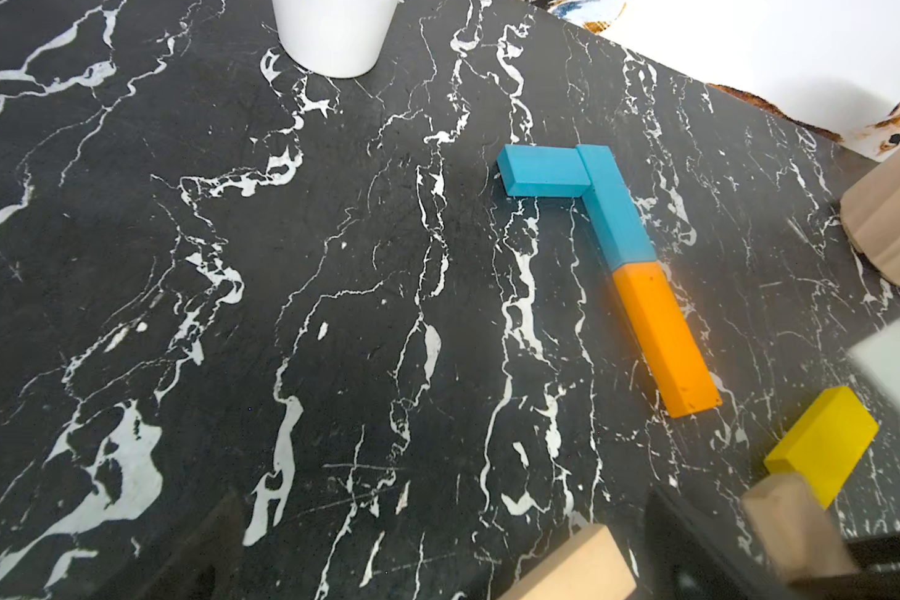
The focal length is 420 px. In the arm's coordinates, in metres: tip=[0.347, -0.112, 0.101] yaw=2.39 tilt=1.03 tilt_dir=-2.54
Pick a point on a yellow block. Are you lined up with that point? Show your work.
Yellow block: at (820, 450)
Spot straight below the gripper: (371, 517)
Gap right in the image ≈ 0.252 m
Gap up in the image ≈ 0.030 m
Image right, in the arm's axes = (cos(yaw), sin(yaw)) = (cos(2.39), sin(2.39)) = (-0.731, 0.683)
Image up, in the arm's axes = (-sin(yaw), cos(yaw)) = (-0.683, -0.731)
Move = gap right * image right + gap up * image up = 0.252 * (-0.731, 0.683) + 0.030 * (-0.683, -0.731) = (-0.205, 0.150) m
Target = tip + move = (0.347, -0.112) + (-0.205, 0.150) = (0.142, 0.038) m
Distance to move = sqrt((-0.205)^2 + 0.150^2) = 0.254 m
Lined up (within 0.02 m)? 0.254 >= 0.02, so no
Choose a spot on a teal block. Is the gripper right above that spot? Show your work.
Teal block: at (614, 216)
Spot straight below the gripper: (371, 517)
Gap right in the image ≈ 0.143 m
Gap up in the image ≈ 0.161 m
Image right, in the arm's axes = (cos(yaw), sin(yaw)) = (cos(2.39), sin(2.39)) = (-0.731, 0.683)
Image up, in the arm's axes = (-sin(yaw), cos(yaw)) = (-0.683, -0.731)
Move = gap right * image right + gap up * image up = 0.143 * (-0.731, 0.683) + 0.161 * (-0.683, -0.731) = (-0.214, -0.020) m
Target = tip + move = (0.347, -0.112) + (-0.214, -0.020) = (0.133, -0.132) m
Distance to move = sqrt((-0.214)^2 + (-0.020)^2) = 0.215 m
Lined up (within 0.02 m)? 0.215 >= 0.02, so no
